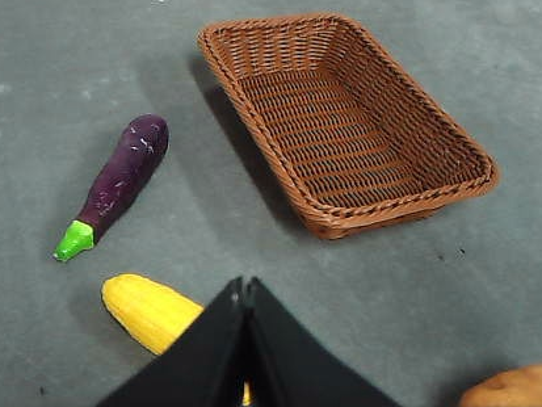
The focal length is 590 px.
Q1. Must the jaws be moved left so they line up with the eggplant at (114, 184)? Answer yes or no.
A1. yes

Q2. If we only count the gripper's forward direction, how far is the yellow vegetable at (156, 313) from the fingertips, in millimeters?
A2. approx. 228 mm

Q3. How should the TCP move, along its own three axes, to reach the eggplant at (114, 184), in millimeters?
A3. 106 mm left, 104 mm down, 337 mm forward

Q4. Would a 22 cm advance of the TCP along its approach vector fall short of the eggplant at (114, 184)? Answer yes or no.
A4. yes

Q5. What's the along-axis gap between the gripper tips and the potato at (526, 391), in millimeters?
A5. approx. 208 mm

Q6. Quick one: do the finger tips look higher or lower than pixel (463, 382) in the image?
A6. higher

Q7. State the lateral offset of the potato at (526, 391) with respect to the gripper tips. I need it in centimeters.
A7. 18.7 cm right

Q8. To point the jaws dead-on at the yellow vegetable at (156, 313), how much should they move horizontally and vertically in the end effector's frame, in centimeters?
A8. 5.9 cm left, 15.4 cm down

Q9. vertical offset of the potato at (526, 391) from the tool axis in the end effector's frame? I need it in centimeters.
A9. 20.2 cm down

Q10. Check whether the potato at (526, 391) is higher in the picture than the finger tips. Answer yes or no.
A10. no

